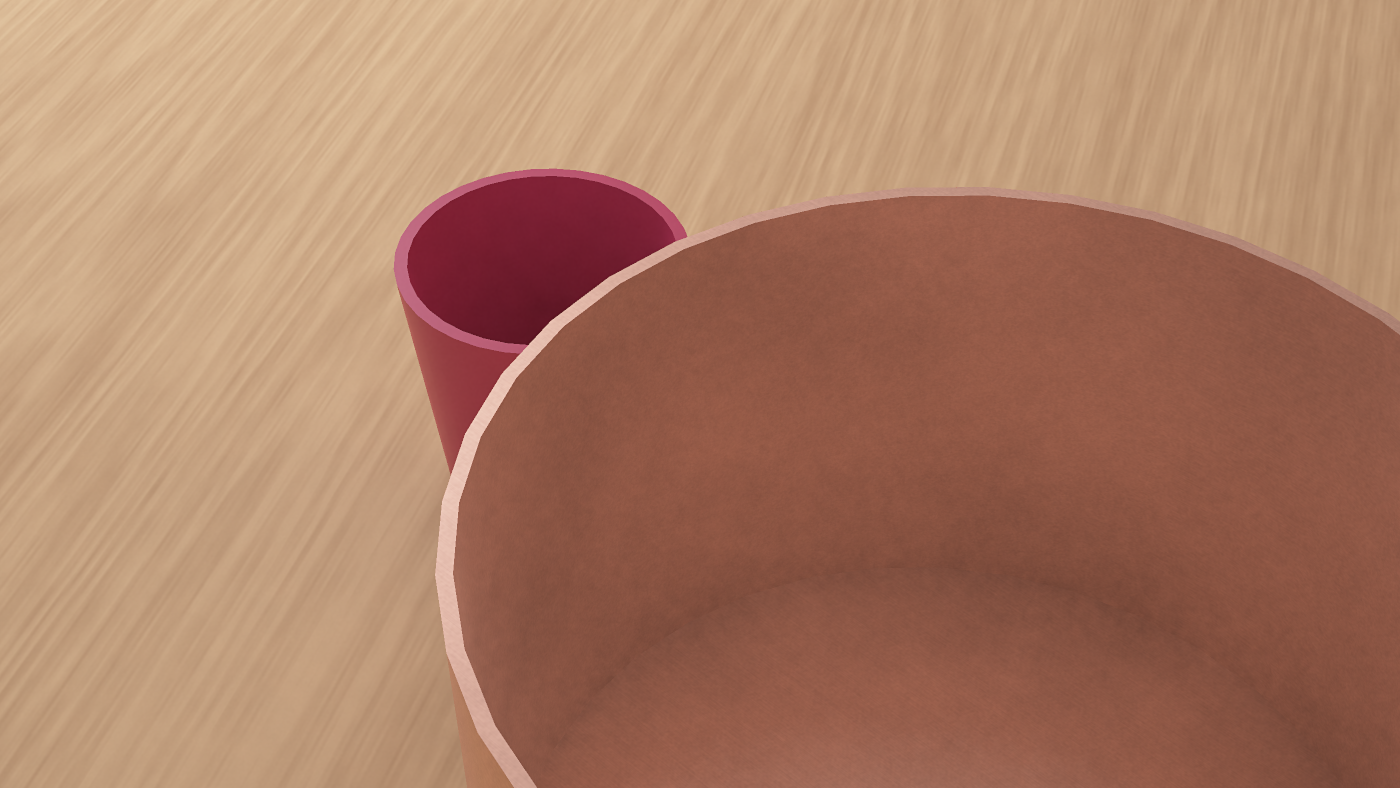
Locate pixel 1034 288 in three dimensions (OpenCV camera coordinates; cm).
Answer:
(7.2, -2.3, 43.5)

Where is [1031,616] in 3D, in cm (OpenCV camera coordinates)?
(7.9, 5.3, 48.2)

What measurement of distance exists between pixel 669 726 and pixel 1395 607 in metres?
0.16

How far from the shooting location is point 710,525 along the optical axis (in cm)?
46.3

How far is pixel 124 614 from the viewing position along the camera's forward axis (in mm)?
485

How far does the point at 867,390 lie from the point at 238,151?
26.0 centimetres

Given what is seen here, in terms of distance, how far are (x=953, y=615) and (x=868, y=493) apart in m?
0.04

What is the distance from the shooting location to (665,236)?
1.538 ft

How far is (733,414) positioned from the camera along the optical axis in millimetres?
444

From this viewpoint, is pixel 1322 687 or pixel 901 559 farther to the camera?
pixel 901 559

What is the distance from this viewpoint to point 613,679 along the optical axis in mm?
466

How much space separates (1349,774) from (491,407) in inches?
8.32

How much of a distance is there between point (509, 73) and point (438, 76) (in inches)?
0.91

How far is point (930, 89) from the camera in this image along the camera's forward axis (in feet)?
2.15

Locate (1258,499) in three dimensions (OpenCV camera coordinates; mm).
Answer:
(122, 23, 439)

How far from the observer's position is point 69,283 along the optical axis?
0.58m

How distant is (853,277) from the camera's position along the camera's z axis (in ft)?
1.42

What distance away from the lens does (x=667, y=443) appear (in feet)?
1.43

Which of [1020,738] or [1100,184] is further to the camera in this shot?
[1100,184]

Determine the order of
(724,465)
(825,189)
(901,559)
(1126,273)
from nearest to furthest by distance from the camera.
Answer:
(1126,273) < (724,465) < (901,559) < (825,189)

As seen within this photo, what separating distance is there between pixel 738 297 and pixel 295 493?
0.498 ft

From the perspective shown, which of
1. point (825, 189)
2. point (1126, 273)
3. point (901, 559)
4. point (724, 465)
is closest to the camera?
point (1126, 273)

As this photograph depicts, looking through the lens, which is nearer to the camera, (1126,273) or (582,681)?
(1126,273)
